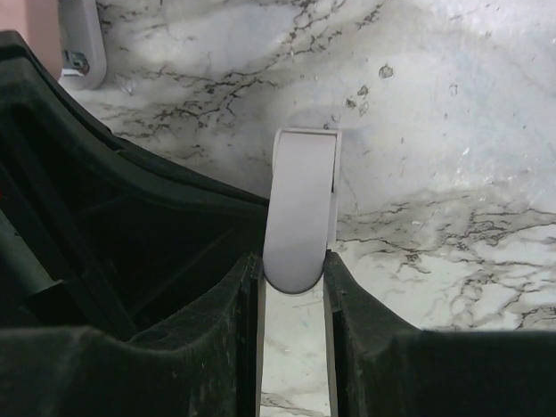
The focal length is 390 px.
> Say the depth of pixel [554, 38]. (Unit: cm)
Pixel [554, 38] sits 13.9 cm from the camera.
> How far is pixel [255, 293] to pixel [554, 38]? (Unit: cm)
The distance from pixel [255, 293] to pixel [554, 38] is 14.6 cm.
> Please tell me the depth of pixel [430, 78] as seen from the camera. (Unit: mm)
The camera is separated from pixel [430, 78] by 155 mm.
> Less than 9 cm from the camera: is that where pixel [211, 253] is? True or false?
False
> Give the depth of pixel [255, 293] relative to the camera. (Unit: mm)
Pixel [255, 293] is at a depth of 110 mm.
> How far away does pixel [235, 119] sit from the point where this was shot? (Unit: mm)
Pixel [235, 119] sits 181 mm from the camera.
